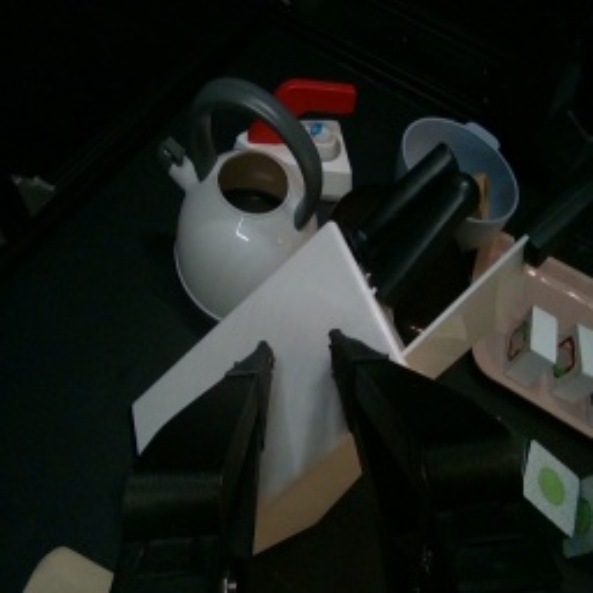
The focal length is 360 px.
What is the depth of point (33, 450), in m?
0.23
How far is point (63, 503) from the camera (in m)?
0.22
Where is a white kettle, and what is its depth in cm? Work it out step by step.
Location: (214, 244)
Opposite edges: (177, 241), (297, 122)
Apparent span = √((297 - 177)² + (241 - 122)²) = 169 px
Actual span ≈ 11.9 cm
Distance from the camera = focal length · actual span / apparent span = 360 · 11.9 / 169 = 25.3 cm
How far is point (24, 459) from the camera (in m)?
0.23
